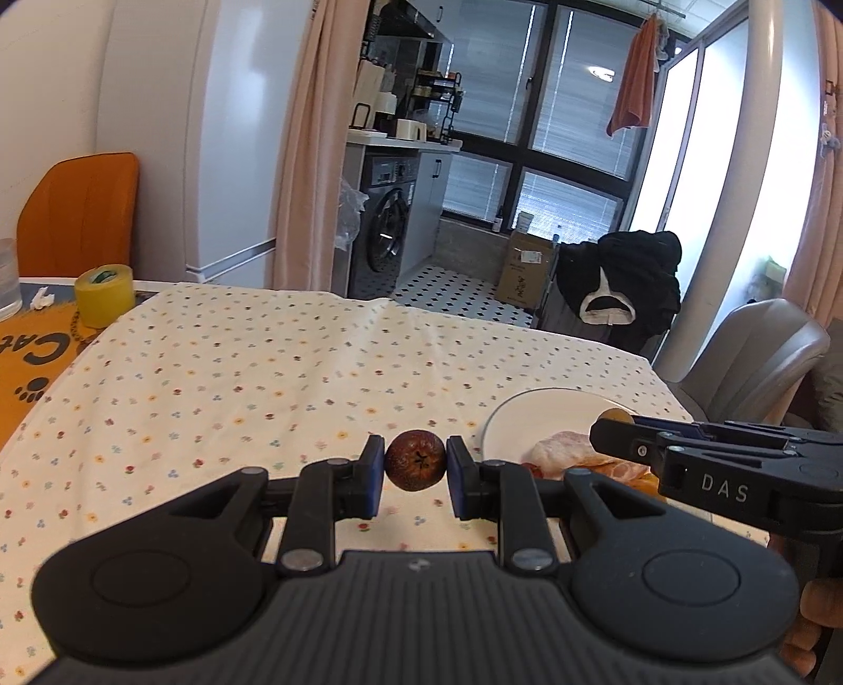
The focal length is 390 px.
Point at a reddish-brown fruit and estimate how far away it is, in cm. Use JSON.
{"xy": [414, 465], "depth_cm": 13.7}
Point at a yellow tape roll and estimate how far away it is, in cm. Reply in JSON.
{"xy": [104, 289], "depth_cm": 33.4}
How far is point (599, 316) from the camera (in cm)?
112.0
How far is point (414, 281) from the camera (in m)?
2.49
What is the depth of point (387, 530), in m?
0.23
